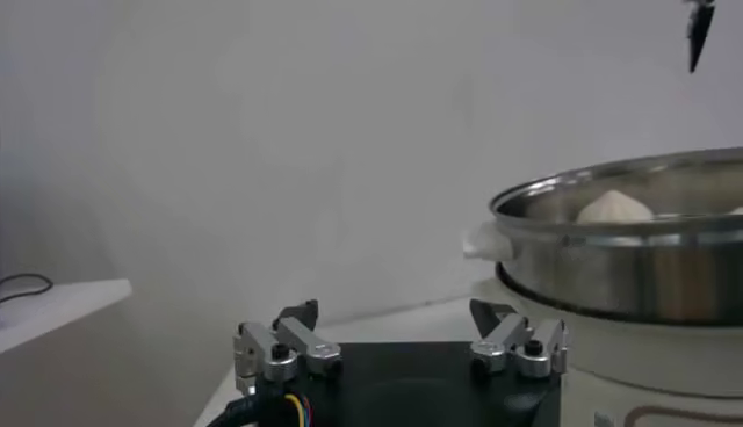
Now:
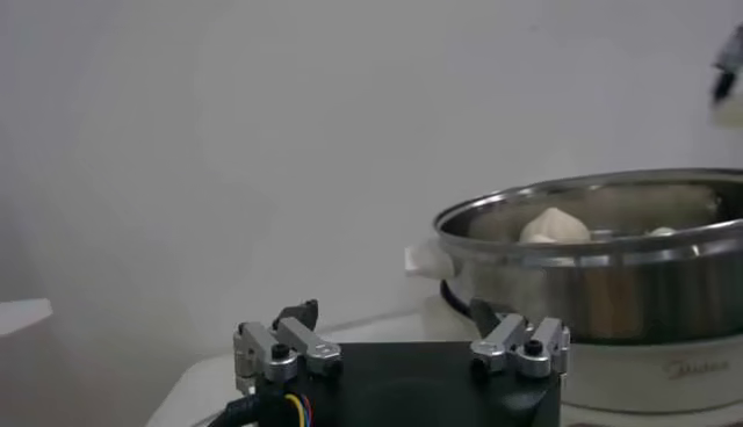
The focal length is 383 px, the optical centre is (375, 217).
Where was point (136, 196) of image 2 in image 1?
[200, 186]
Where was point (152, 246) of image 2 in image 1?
[215, 233]
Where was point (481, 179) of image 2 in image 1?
[532, 164]
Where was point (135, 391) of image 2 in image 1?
[202, 366]
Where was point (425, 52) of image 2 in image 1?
[475, 36]
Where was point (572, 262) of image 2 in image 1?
[639, 242]
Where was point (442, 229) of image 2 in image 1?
[499, 211]
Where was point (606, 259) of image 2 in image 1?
[677, 238]
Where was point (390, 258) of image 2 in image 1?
[440, 244]
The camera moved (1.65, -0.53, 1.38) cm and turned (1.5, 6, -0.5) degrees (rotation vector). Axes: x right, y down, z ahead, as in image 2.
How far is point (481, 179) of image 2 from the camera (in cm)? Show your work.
In image 1: (532, 164)
Lens distortion: small
Without the rotation = (532, 164) rotated by (-1.5, -6, 0.5) degrees = (487, 177)
Disparity in x = 487 − 481 = 6 px, too small to triangulate
Estimated depth ≈ 68.2 cm
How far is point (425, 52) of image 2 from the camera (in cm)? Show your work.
In image 1: (475, 36)
Lens distortion: small
Without the rotation = (475, 36) rotated by (-1.5, -6, 0.5) degrees = (434, 53)
Disparity in x = 434 − 425 = 9 px, too small to triangulate
Estimated depth ≈ 63.2 cm
